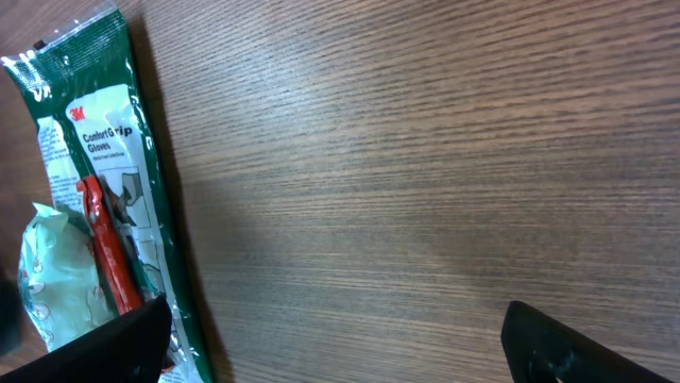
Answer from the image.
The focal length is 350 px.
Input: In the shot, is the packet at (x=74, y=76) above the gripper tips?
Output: yes
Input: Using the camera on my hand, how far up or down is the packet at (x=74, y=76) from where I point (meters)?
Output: up 0.047
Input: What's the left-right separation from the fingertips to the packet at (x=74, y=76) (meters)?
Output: left 0.170
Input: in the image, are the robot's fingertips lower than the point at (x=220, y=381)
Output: no
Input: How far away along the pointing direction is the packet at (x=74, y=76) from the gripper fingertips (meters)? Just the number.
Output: 0.157
